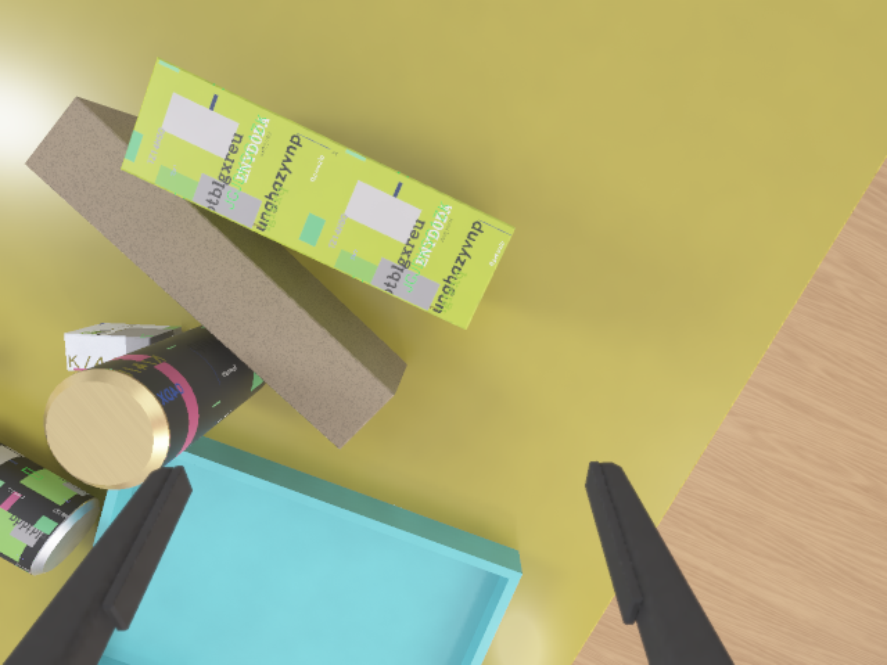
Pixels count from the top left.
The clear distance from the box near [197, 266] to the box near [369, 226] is 0.005 meters.
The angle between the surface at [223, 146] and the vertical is 90 degrees.
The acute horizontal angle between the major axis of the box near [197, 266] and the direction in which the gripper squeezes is 45 degrees.
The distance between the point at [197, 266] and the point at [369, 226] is 0.109 meters.
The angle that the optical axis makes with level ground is 79 degrees.
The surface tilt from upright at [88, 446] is 90 degrees.
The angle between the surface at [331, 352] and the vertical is 90 degrees.
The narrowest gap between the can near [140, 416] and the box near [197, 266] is 0.006 meters.
